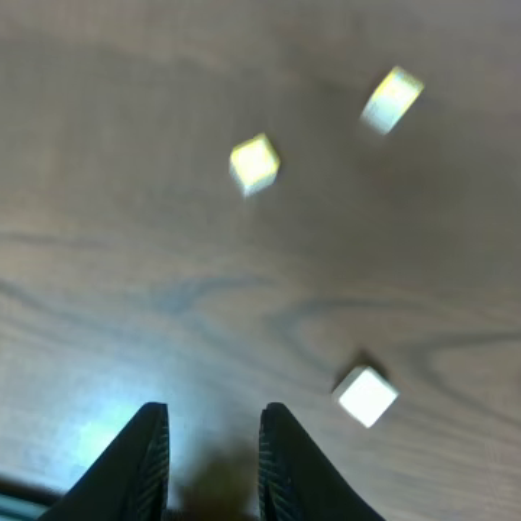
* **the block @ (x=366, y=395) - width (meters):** 0.036
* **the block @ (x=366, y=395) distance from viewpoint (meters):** 0.344
